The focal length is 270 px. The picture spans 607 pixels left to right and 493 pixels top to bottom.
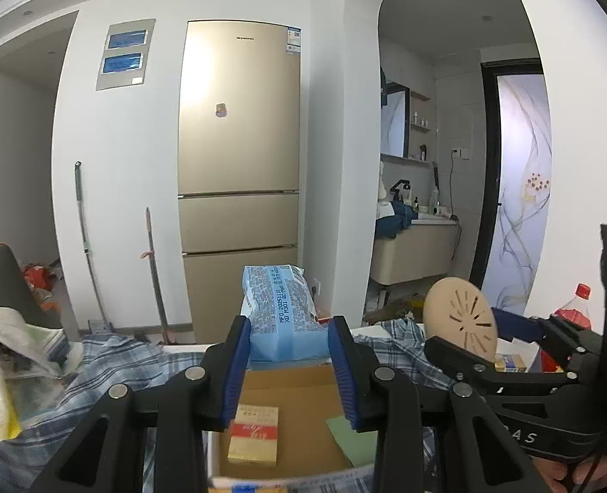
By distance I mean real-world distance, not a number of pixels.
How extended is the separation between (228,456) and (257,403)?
0.113 meters

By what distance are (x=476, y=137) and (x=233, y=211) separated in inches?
74.27

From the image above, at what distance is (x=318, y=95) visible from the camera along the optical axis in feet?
4.691

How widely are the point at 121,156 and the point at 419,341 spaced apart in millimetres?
1643

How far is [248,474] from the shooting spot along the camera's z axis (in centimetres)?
21.2

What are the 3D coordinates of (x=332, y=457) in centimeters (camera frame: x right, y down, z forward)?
(3.9, 25.6, 24.6)

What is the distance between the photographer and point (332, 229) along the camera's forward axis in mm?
1439

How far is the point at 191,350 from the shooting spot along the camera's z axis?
43.2 cm

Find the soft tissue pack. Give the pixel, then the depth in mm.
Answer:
(283, 313), 128 mm

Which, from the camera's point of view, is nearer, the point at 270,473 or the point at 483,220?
the point at 270,473

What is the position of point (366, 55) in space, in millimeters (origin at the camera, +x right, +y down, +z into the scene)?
(362, -1056, 1158)

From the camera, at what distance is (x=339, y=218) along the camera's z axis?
1371 mm

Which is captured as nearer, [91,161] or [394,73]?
[91,161]

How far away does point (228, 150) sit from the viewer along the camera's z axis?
0.996 metres

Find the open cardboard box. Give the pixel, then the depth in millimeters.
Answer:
(290, 399), 345 millimeters

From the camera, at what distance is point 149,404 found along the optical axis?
5.7 centimetres

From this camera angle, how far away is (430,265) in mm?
1716

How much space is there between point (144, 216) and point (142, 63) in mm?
965

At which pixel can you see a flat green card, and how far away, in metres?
(354, 438), 0.272 metres

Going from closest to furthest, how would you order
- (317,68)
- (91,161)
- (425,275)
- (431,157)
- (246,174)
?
(246,174)
(91,161)
(317,68)
(425,275)
(431,157)
